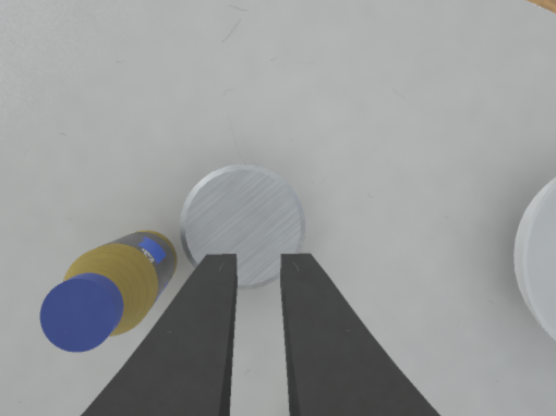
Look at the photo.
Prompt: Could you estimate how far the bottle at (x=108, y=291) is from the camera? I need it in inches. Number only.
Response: 6.9

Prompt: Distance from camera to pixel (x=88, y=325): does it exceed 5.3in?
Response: Yes.

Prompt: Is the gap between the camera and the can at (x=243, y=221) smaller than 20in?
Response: Yes.

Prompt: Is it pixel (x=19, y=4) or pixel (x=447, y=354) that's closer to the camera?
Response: pixel (x=19, y=4)

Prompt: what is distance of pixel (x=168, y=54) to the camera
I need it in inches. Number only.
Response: 12.0

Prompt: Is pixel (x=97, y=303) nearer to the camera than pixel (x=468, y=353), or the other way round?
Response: pixel (x=97, y=303)

